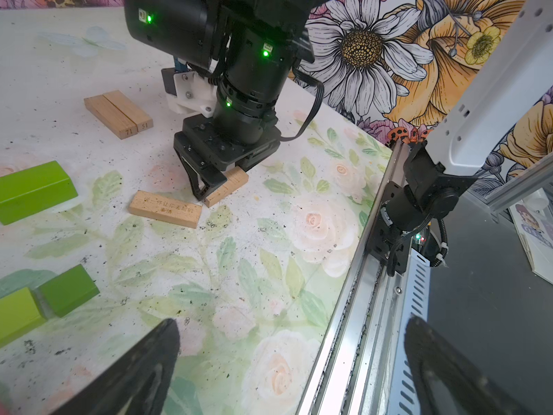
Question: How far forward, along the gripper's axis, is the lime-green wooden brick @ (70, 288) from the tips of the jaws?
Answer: 0.091 metres forward.

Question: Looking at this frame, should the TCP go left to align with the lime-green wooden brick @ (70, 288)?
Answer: Yes

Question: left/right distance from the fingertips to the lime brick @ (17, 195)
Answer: It's 0.256 metres to the left.

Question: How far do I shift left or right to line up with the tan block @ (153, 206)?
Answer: My estimate is 0.162 metres to the left.

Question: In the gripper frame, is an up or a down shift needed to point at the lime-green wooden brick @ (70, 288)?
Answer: Shift down.

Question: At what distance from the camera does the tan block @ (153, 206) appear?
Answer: I'd estimate 0.276 metres.

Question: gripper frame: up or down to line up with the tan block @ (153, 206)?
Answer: Move down.

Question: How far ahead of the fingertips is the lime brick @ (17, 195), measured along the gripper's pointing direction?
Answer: Still 0.138 metres.

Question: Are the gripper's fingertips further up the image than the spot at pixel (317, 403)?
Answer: Yes.

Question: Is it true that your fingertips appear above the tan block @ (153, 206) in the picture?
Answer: No.

